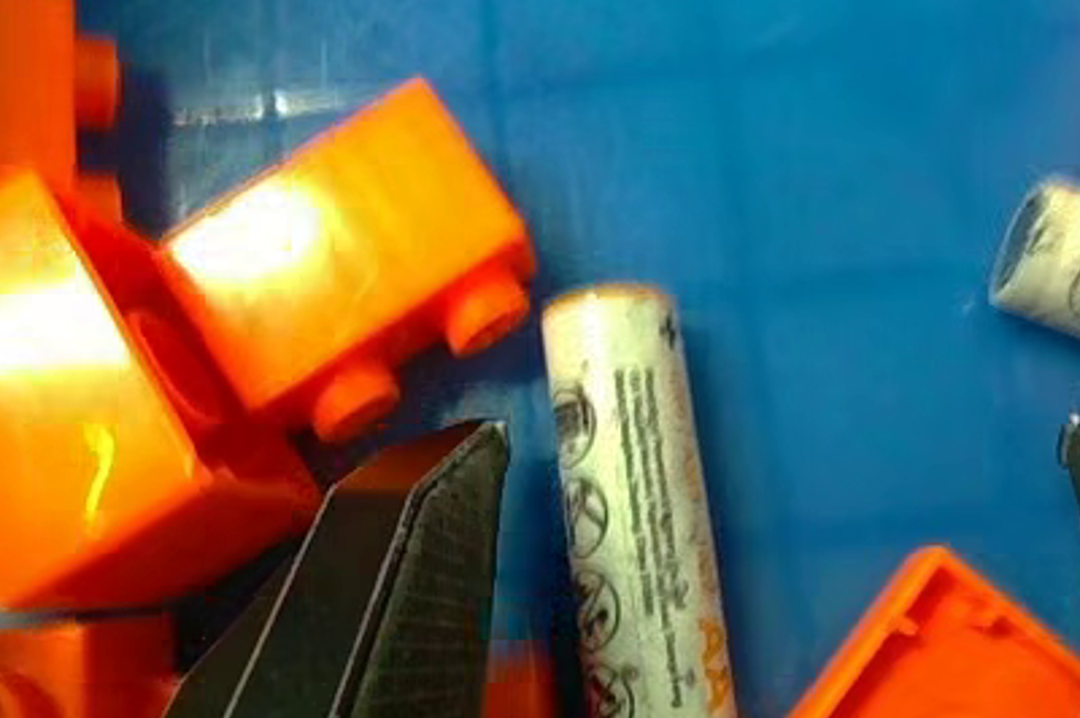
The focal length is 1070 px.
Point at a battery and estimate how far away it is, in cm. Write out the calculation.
Position in the image: (643, 543)
Edge pixels: (568, 554), (710, 535)
Apparent size = sqrt((710 - 568)^2 + (554 - 535)^2) = 143 px
Real size ≈ 1.4 cm
Depth = focal length * real size / apparent size = 1070 * 1.4 / 143 = 10.5 cm
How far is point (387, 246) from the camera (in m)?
0.103
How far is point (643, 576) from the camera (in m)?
0.103
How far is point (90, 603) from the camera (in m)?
0.094
